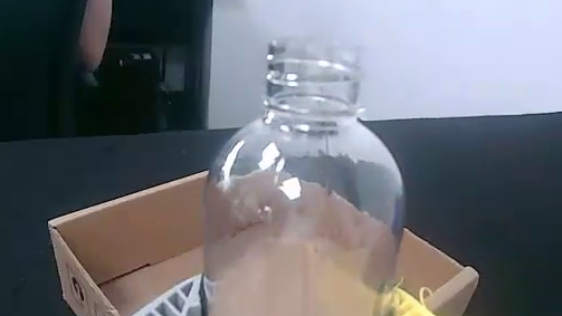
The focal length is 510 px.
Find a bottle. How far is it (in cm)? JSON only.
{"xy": [306, 190], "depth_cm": 9.4}
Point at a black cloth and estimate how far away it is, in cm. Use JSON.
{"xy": [527, 198], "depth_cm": 44.8}
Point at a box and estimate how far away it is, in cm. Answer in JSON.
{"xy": [127, 248], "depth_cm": 29.4}
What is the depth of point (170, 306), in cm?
11.3
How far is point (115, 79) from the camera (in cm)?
171.0
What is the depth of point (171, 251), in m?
0.318
